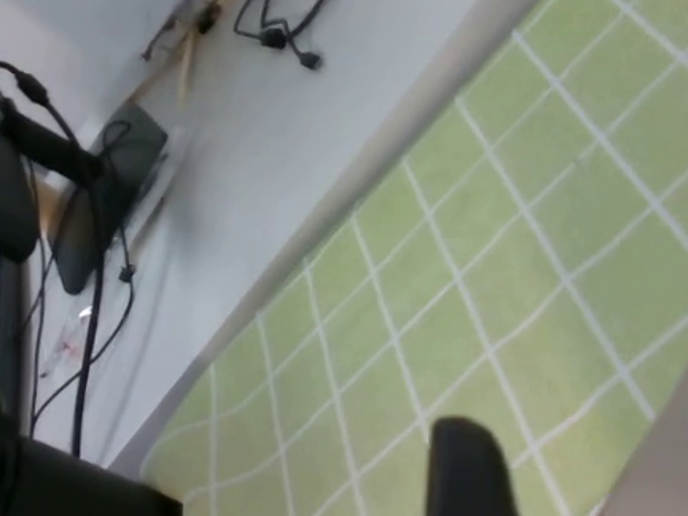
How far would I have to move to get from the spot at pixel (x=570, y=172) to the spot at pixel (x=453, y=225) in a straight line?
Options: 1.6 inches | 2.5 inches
2.5 inches
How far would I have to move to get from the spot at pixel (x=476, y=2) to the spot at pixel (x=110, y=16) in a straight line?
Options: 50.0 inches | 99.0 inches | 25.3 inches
25.3 inches
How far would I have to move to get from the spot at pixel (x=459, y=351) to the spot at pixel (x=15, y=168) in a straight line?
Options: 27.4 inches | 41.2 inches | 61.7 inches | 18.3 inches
18.3 inches
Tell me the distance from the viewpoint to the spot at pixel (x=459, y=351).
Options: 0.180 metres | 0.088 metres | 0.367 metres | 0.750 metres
0.367 metres
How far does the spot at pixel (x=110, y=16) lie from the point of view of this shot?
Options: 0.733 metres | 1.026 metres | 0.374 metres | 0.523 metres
1.026 metres
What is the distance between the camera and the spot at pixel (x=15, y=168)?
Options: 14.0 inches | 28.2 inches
28.2 inches
